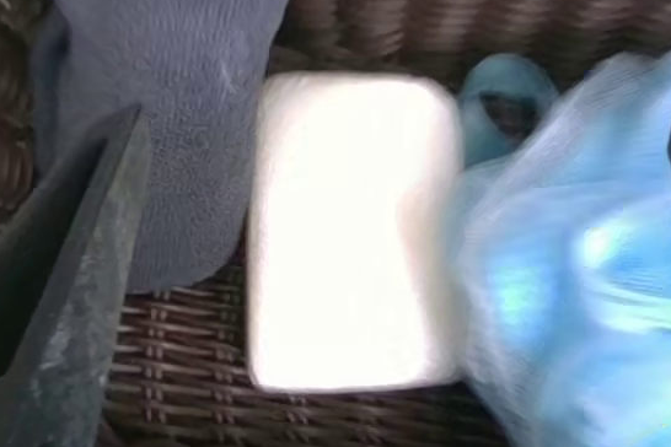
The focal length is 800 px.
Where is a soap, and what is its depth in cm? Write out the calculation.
Position in the image: (348, 232)
Endpoints: (348, 392), (356, 73)
Size in pixels = √((356 - 348)² + (392 - 73)²) = 319 px
Physical size ≈ 10.0 cm
Depth = focal length · physical size / size in pixels = 800 · 10.0 / 319 = 25.1 cm
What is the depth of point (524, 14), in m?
0.234
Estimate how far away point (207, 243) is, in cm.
20.0
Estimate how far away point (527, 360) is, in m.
0.189
